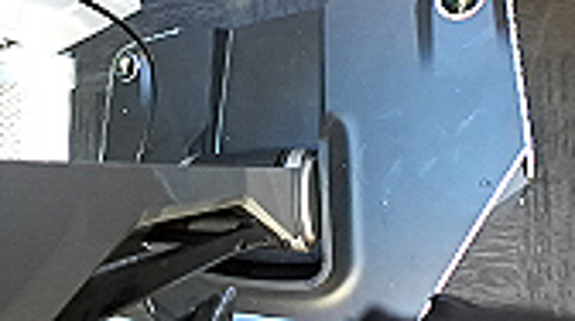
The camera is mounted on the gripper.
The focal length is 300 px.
Q1. Report the depth value at the spot at pixel (357, 73).
A1. The camera is 39.6cm from the spot at pixel (357, 73).

Q2. What is the distance between the camera and the spot at pixel (343, 117)?
A2. It's roughly 38.6cm from the lens.

Q3. Compute the norm of the vector from the spot at pixel (470, 29) to the spot at pixel (453, 83).
A3. Around 7.5cm.

Q4. I'd like the distance from the camera to the spot at pixel (381, 107).
A4. Its depth is about 37.9cm.

Q5. Report the depth value at the spot at pixel (470, 29).
A5. I'd estimate 37.1cm.

Q6. From this vantage point, how far off is the spot at pixel (487, 83)?
A6. Close to 35.5cm.

Q7. Could you work out the distance between the spot at pixel (357, 73) and the spot at pixel (429, 124)?
A7. Approximately 11.2cm.

Q8. I need to know if the spot at pixel (453, 83) is closer than 20cm to the camera.
A8. Nope.

